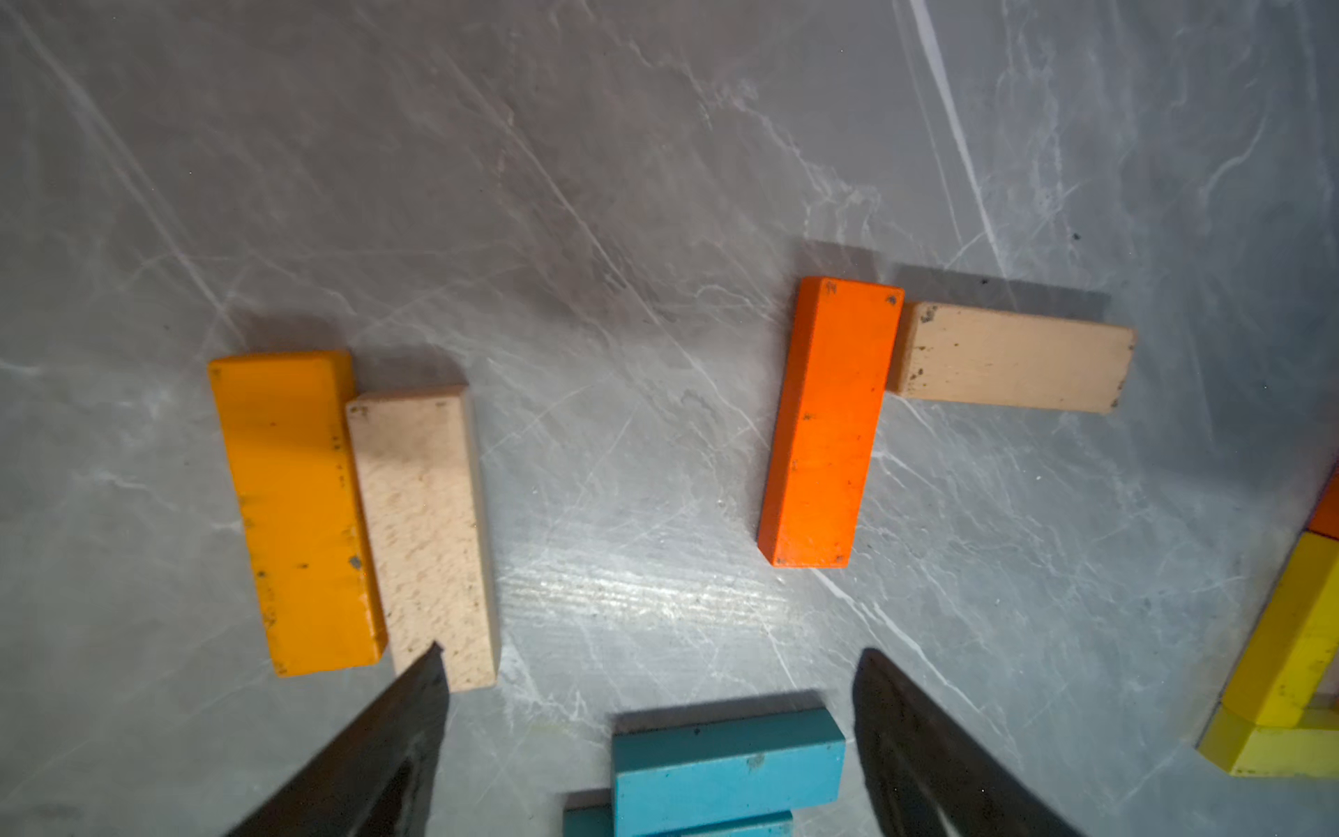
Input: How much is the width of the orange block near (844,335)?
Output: roughly 0.032 m
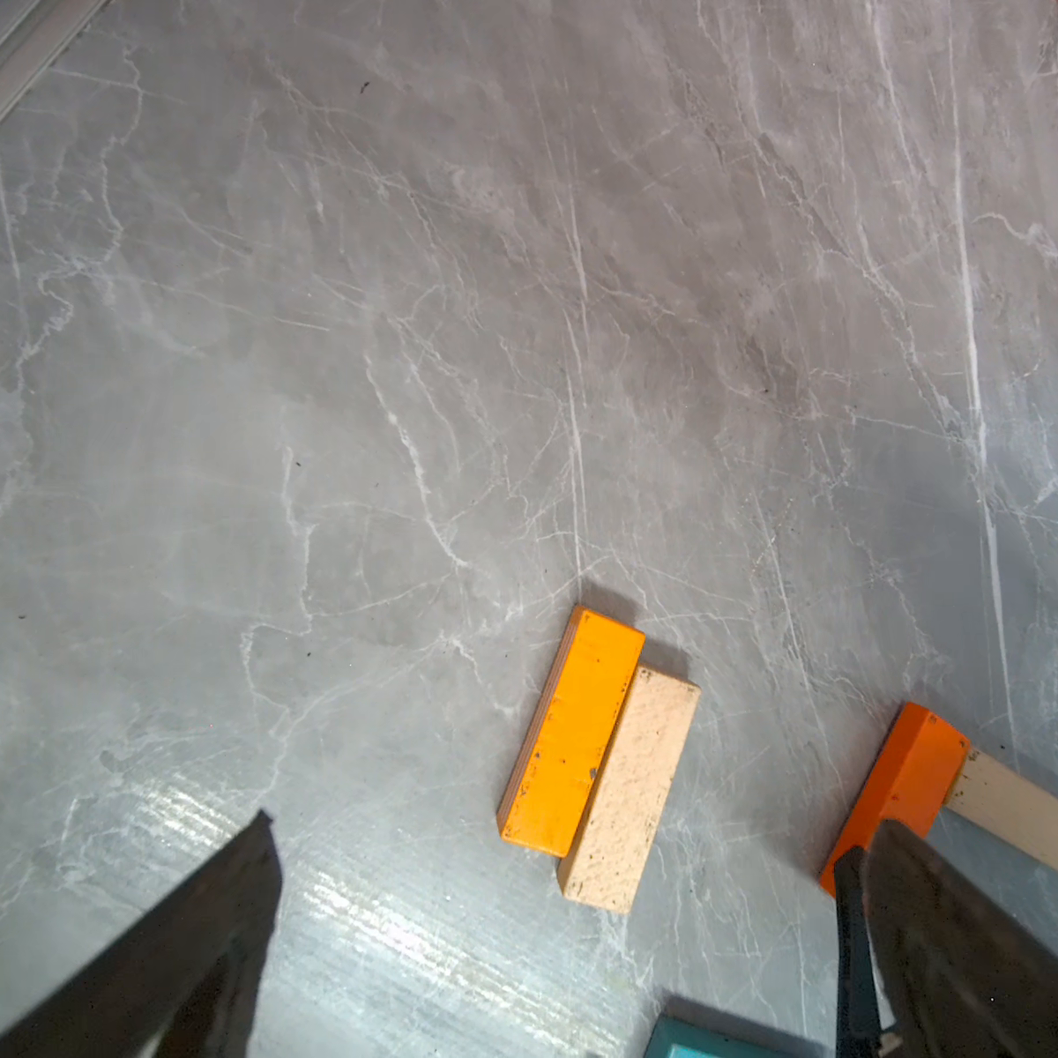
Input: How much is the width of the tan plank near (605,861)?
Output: roughly 0.030 m
